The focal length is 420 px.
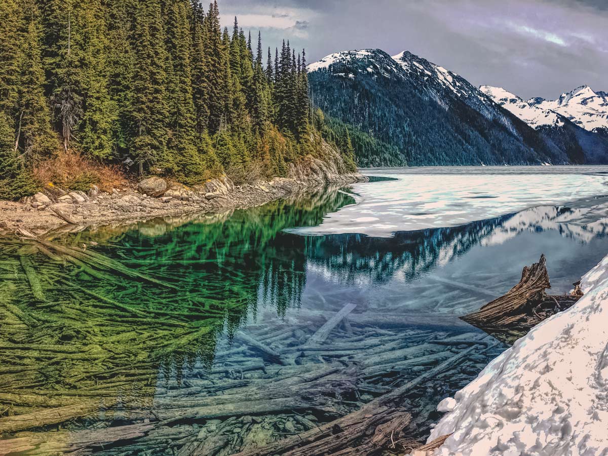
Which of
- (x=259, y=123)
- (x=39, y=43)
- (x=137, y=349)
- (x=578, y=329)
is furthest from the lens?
(x=259, y=123)

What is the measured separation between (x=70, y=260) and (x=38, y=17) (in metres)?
25.6

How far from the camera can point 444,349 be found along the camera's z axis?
934 cm

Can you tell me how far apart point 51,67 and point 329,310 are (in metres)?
31.6

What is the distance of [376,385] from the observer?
7.72 meters

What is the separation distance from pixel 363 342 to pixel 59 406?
6.10m

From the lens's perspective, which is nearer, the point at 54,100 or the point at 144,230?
the point at 144,230

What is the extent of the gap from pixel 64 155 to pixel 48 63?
726 centimetres

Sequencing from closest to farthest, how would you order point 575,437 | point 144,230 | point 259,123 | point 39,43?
point 575,437, point 144,230, point 39,43, point 259,123

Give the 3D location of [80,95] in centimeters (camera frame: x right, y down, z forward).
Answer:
(-1792, -1064, 3378)

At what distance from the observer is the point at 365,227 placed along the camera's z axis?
26172 millimetres

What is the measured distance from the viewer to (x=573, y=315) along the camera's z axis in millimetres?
5301

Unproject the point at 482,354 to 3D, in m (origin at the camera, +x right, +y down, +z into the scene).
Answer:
(3.82, 2.72, 9.02)

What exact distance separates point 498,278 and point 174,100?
1308 inches

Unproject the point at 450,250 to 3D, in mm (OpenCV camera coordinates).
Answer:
(6984, 1049, 20031)

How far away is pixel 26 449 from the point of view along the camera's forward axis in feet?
19.1

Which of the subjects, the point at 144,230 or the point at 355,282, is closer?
the point at 355,282

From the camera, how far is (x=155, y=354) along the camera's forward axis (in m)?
9.01

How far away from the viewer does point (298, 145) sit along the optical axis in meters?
68.5

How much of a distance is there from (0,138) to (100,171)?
347 inches

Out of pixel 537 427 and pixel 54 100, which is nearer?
pixel 537 427

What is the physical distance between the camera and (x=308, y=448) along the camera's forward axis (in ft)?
19.5

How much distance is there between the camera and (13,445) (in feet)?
19.2
